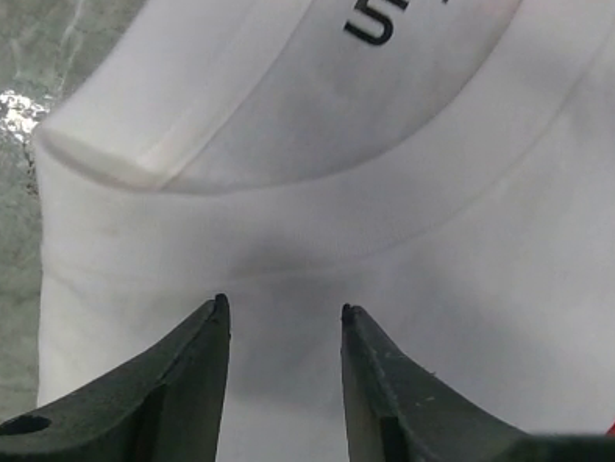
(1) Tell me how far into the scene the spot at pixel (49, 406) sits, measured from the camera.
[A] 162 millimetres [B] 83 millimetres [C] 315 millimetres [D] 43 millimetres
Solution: [B]
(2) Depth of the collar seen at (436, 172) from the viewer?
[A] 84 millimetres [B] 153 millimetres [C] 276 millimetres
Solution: [B]
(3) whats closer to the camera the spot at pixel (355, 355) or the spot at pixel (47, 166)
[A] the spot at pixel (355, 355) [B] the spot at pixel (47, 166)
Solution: [A]
